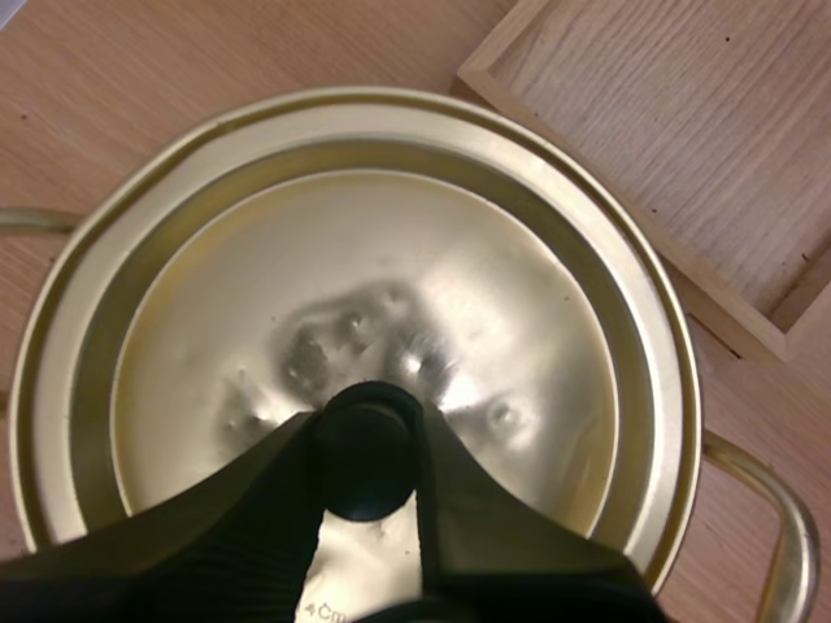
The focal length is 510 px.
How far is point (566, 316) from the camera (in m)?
0.136
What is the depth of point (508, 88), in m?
0.192
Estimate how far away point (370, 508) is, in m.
0.114
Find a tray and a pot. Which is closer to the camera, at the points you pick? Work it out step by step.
Tray: at (691, 103), depth ≈ 19.6 cm
Pot: at (325, 240), depth ≈ 13.3 cm
Comparison: 13.3 < 19.6
Closer to the camera: pot
